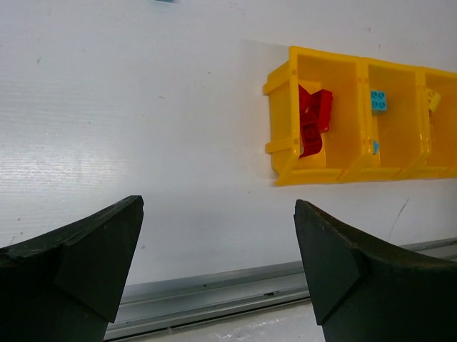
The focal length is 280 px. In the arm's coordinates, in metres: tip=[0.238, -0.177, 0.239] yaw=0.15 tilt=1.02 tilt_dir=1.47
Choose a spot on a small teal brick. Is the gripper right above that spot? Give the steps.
Small teal brick: pixel (378, 96)
Spot straight below the gripper: (155, 200)
Error right in the image ~ 0.339 m
Error up in the image ~ 0.171 m
Image right, in the arm's axes = (cos(yaw), sin(yaw)) = (cos(0.15), sin(0.15)) = (0.989, 0.149)
Image up, in the arm's axes = (-sin(yaw), cos(yaw)) = (-0.149, 0.989)
Move = error right * image right + error up * image up = 0.339 * (0.989, 0.149) + 0.171 * (-0.149, 0.989) = (0.310, 0.220) m
New position = tip + move = (0.238, -0.177) + (0.310, 0.220) = (0.548, 0.043) m
Length of the move = sqrt(0.310**2 + 0.220**2) = 0.380 m
Lined up (within 0.02 m)? 0.380 >= 0.02, so no
